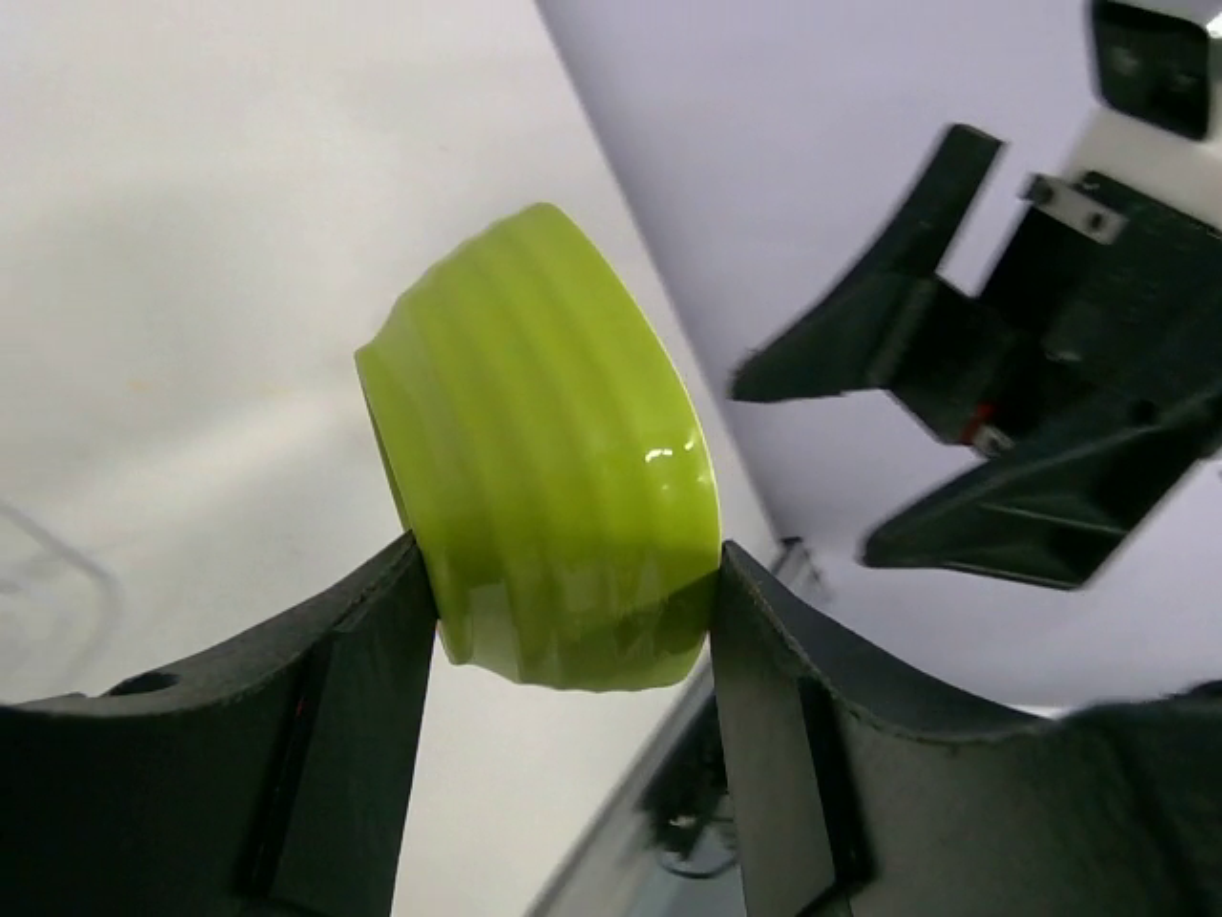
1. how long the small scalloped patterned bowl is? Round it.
About 9 centimetres
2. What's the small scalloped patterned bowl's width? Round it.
About 5 centimetres
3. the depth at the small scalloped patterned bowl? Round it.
About 12 centimetres
